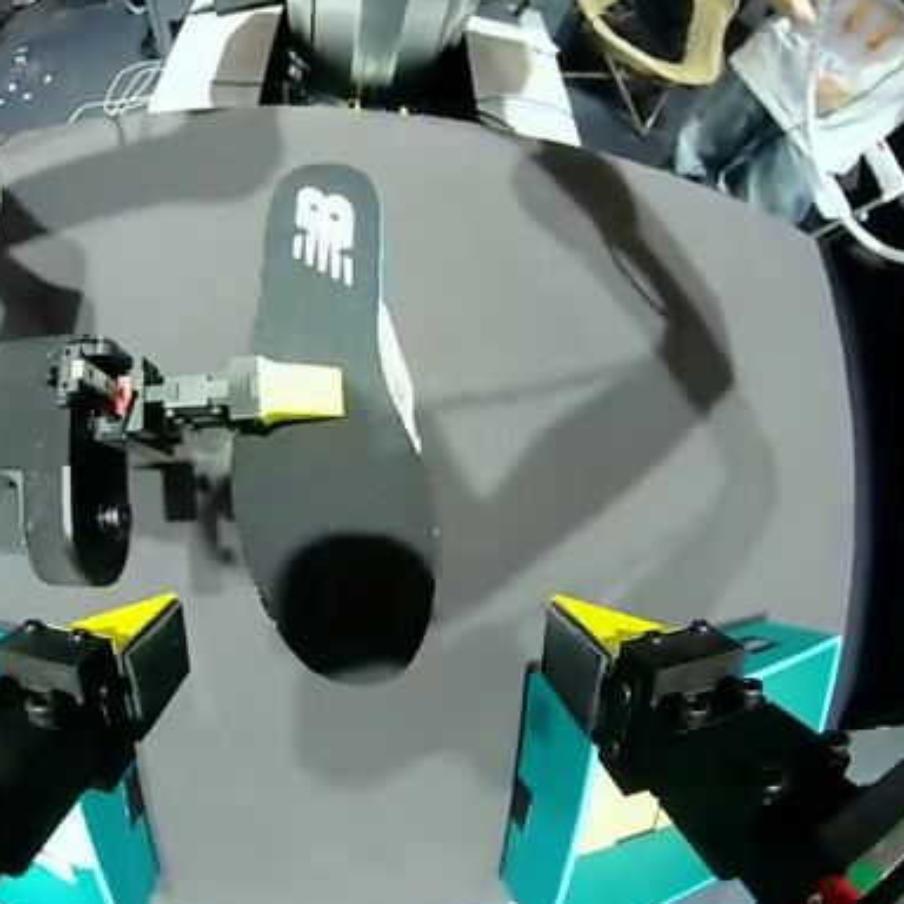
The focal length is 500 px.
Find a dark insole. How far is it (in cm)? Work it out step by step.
Location: (328, 493)
Edge pixels: (239, 441), (399, 413)
Size in the image = √((399 - 239)² + (441 - 413)²) = 162 px
True size ≈ 7.2 cm
Depth = focal length × true size / size in the image = 500 × 7.2 / 162 = 22.2 cm
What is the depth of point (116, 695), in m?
0.07
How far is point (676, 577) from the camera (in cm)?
47.4
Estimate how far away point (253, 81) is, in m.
0.75
